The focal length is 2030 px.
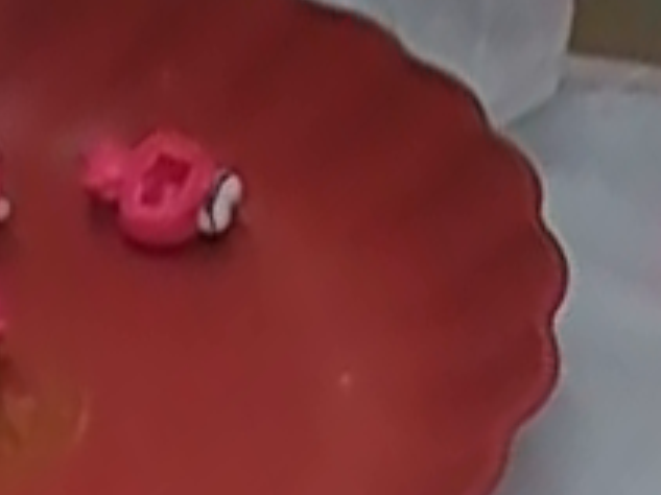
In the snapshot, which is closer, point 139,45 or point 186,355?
point 186,355

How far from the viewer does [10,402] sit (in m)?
0.415

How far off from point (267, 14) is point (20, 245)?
0.080 meters

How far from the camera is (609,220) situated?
0.474 m

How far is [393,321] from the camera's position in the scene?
42.6 cm

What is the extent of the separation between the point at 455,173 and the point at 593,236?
52mm

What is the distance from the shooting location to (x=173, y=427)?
412 millimetres

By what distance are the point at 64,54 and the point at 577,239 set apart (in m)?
0.128

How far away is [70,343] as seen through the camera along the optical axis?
0.433 meters

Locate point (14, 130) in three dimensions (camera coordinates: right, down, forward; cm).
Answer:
(-7.5, -2.8, 47.5)

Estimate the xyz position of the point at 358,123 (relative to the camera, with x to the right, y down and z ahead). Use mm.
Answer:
(6, -28, 456)

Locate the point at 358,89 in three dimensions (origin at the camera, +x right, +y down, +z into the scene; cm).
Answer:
(0.6, -3.5, 45.6)

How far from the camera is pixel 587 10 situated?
1.912 ft

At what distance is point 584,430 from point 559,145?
10.1 cm

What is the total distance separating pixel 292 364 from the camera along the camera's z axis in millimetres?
430

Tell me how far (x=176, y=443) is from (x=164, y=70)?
0.110 m

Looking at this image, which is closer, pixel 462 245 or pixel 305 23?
pixel 462 245

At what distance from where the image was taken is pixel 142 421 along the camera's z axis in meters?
0.413

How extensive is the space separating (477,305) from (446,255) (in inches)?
0.88

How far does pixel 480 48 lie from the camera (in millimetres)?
487

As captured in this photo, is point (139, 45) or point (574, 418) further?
point (139, 45)
